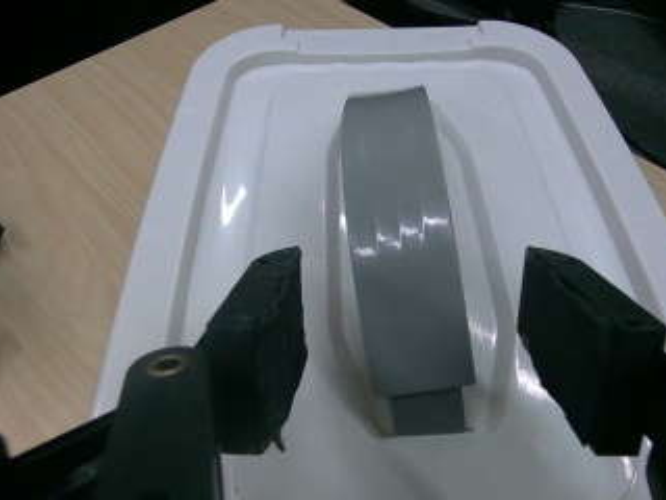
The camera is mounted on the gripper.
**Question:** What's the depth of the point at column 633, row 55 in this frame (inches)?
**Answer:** Approximately 57.0 inches.

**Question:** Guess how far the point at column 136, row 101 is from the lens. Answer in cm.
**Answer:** I'd estimate 39.5 centimetres.

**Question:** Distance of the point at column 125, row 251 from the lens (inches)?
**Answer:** Approximately 12.1 inches.

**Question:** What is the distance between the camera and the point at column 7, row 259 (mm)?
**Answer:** Maybe 311 millimetres.

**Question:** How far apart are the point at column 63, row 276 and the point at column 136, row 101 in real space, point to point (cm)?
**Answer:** Looks like 17.0 centimetres.

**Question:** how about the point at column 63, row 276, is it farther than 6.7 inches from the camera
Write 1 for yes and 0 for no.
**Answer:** 1

